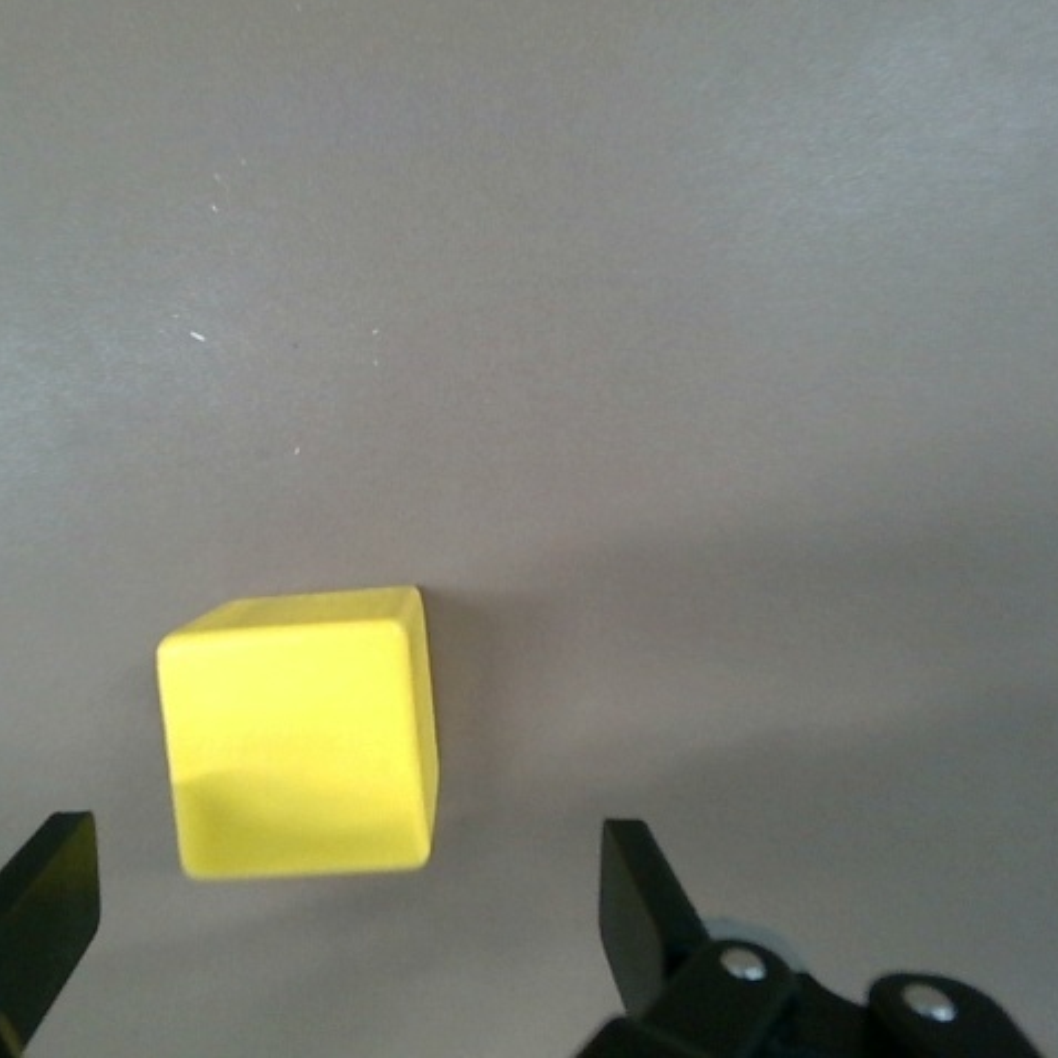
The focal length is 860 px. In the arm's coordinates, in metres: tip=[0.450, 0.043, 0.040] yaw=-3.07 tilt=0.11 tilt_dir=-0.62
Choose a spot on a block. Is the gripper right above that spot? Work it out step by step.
Block: at (298, 733)
Spot straight below the gripper: (358, 836)
Error right in the image ≈ -0.011 m
Error up in the image ≈ 0.021 m
Image right, in the arm's axes = (cos(yaw), sin(yaw)) = (cos(-3.07), sin(-3.07)) = (-0.997, -0.072)
Image up, in the arm's axes = (-sin(yaw), cos(yaw)) = (0.072, -0.997)
Move = error right × image right + error up × image up = -0.011 × (-0.997, -0.072) + 0.021 × (0.072, -0.997) = (0.012, -0.020) m
Goal = tip + move = (0.450, 0.043) + (0.012, -0.020) = (0.462, 0.023) m
Length of the move = √(0.012² + (-0.020)²) = 0.023 m
Lined up (within 0.02 m)? 0.023 ≥ 0.02, so no
